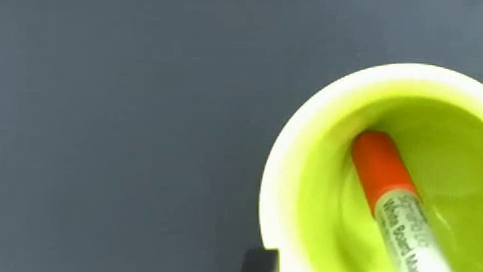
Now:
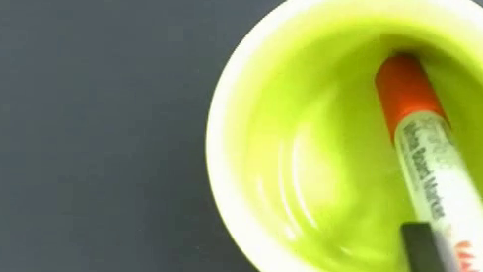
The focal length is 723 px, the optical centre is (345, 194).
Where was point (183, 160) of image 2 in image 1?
[241, 198]
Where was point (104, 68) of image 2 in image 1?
[173, 116]
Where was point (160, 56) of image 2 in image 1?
[221, 106]
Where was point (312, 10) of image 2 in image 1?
[351, 91]
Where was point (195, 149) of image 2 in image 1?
[252, 189]
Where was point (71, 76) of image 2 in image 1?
[144, 123]
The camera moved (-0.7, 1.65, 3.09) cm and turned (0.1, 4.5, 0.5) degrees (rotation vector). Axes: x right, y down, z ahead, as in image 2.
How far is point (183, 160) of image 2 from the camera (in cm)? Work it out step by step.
In image 1: (241, 198)
Lens distortion: small
Without the rotation = (241, 198) rotated by (-0.1, -4.5, -0.5) degrees = (182, 201)
Shift in y = 201 - 160 = 41 px
Pixels from centre = 201 - 194 = 7 px
Depth = (focal length * move down - pixels from centre * move ahead) / shift = (723 * 1.65 - 7 * 3.09) / 41 = (1192.95 - 21.63) / 41 = 1171.32 / 41 = 28.6 cm
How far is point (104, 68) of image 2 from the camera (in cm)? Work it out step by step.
In image 1: (173, 116)
Lens distortion: small
Without the rotation = (173, 116) rotated by (-0.1, -4.5, -0.5) degrees = (111, 117)
Shift in y = 117 - 68 = 49 px
Pixels from centre = 117 - 194 = -77 px
Depth = (focal length * move down - pixels from centre * move ahead) / shift = (723 * 1.65 - (-77) * 3.09) / 49 = (1192.95 - (-237.93)) / 49 = 1430.88 / 49 = 29.2 cm
